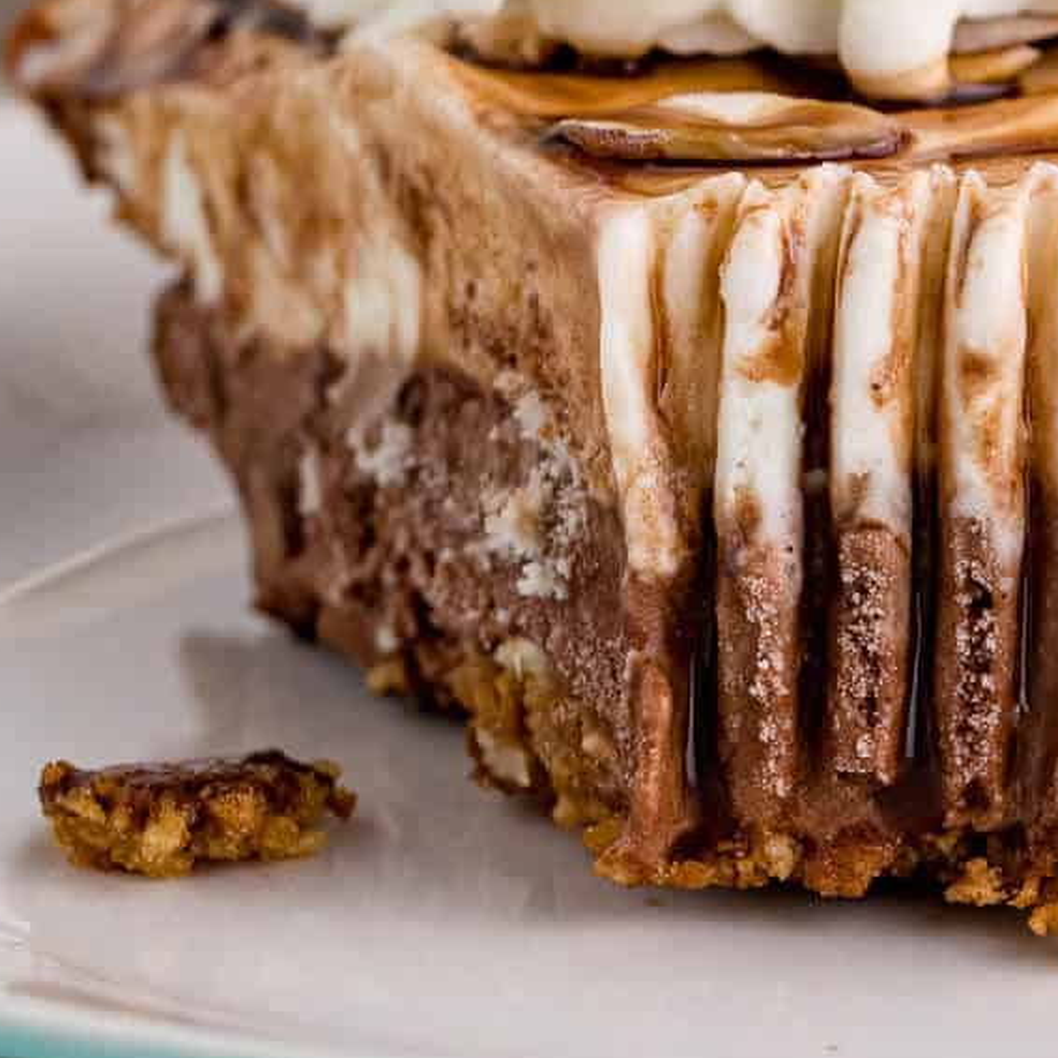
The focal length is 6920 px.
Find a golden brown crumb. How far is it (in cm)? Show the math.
Location: (191, 810)
Opposite edges: (47, 817), (357, 800)
Size in the image = sqrt((357 - 47)^2 + (817 - 800)^2) = 310 px
Actual size: about 1.8 cm
Distance = focal length * actual size / size in the image = 6920 * 1.8 / 310 = 40.2 cm
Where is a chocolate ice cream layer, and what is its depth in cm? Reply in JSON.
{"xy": [875, 615], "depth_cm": 40.0}
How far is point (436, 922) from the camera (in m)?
0.398
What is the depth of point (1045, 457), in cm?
39.8
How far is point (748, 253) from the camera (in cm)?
39.3
